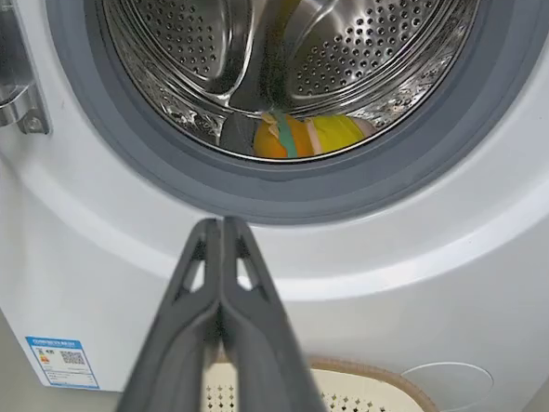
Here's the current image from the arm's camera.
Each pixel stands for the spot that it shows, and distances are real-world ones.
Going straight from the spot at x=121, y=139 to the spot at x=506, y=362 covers 46cm.
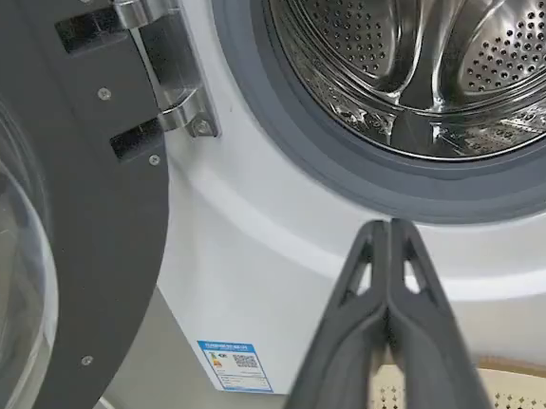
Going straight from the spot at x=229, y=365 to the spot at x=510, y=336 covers 35cm.
